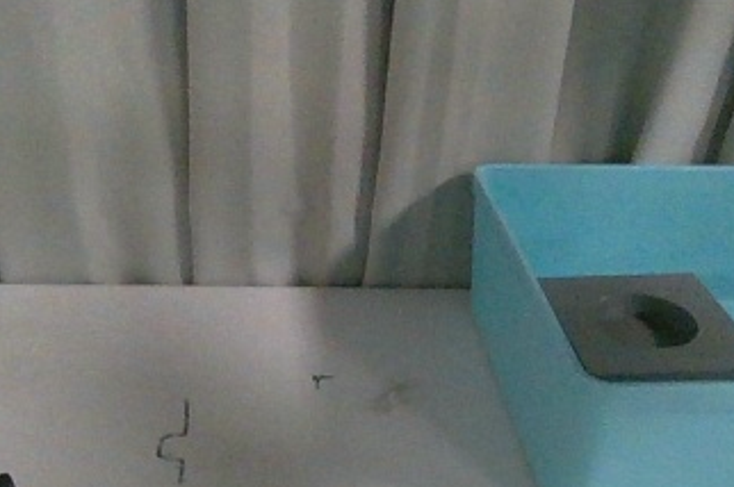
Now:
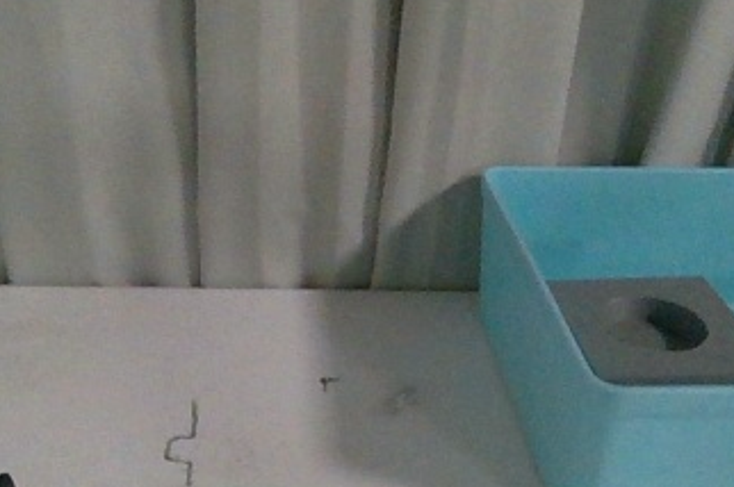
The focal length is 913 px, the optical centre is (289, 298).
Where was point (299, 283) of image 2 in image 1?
[292, 280]
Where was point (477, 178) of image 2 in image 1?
[468, 176]
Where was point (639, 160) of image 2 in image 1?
[631, 157]
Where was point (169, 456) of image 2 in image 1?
[162, 454]
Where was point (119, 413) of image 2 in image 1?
[111, 411]
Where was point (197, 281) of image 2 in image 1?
[189, 278]
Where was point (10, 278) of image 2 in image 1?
[1, 277]
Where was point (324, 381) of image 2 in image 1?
[317, 378]
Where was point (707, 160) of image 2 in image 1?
[698, 157]
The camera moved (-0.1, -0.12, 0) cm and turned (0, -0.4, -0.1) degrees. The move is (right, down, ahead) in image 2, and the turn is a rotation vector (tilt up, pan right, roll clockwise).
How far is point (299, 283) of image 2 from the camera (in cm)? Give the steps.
In image 1: (292, 280)
Lens distortion: small
Corrected for the turn = (292, 280) rotated by (0, 0.4, 0.1) degrees = (298, 280)
Parallax in y = 280 − 283 = -3 px, too small to triangulate
Depth by eye ≈ 65.0 cm
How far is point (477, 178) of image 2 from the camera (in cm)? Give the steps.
In image 1: (468, 176)
Lens distortion: small
Corrected for the turn = (468, 176) rotated by (0, 0.4, 0.1) degrees = (475, 176)
Parallax in x = 475 − 477 = -2 px, too small to triangulate
Depth by eye ≈ 59.3 cm
